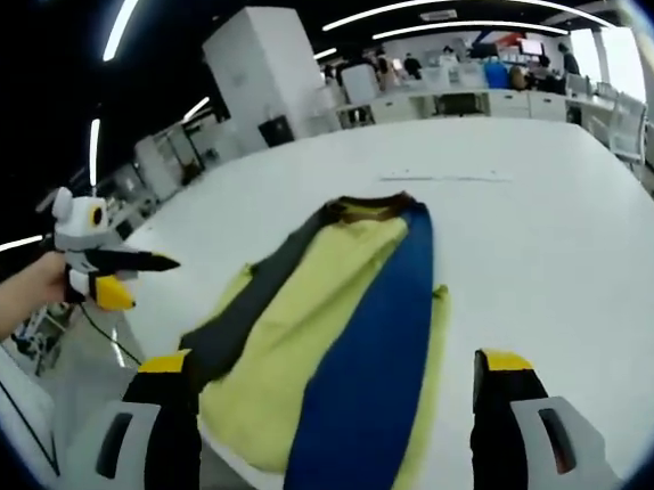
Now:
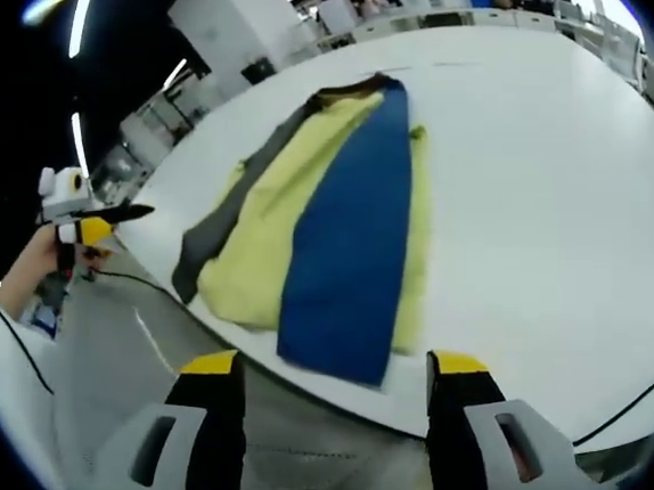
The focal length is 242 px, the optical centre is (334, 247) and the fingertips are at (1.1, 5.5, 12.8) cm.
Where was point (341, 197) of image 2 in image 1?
[355, 364]
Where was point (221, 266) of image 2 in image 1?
[224, 395]
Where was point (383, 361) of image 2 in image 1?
out of view
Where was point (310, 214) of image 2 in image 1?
[322, 376]
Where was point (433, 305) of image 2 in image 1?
[427, 481]
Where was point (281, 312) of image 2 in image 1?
[289, 462]
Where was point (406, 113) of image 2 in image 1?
[430, 261]
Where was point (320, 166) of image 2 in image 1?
[336, 314]
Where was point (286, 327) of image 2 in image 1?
[293, 479]
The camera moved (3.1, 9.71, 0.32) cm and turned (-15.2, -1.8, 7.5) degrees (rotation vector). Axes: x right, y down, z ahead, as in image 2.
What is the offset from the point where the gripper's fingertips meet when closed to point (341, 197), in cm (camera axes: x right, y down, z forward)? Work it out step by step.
Match in image 1: (355, 364)
Lens distortion: too large to triangulate
Estimated depth ~ 21.6 cm
Right of the camera = (x - centre x) * depth / focal length = (341 - 334) * 21.6 / 242 = 0.6 cm
Down from the camera = (y - centre y) * depth / focal length = (197 - 247) * 21.6 / 242 = -4.5 cm
Offset = (right, down, depth) - fingertips = (0.6, -4.5, 21.6) - (1.1, 5.5, 12.8) = (-0.5, -10.0, 8.8) cm
Between the fingers? no
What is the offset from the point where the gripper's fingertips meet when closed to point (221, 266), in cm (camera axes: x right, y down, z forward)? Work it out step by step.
Match in image 1: (224, 395)
Lens distortion: too large to triangulate
Estimated depth ~ 24.9 cm
Right of the camera ~ -12.6 cm
Down from the camera ~ 2.0 cm
Offset = (right, down, depth) - fingertips = (-12.6, 2.0, 24.9) - (1.1, 5.5, 12.8) = (-13.7, -3.5, 12.1) cm
Between the fingers? no
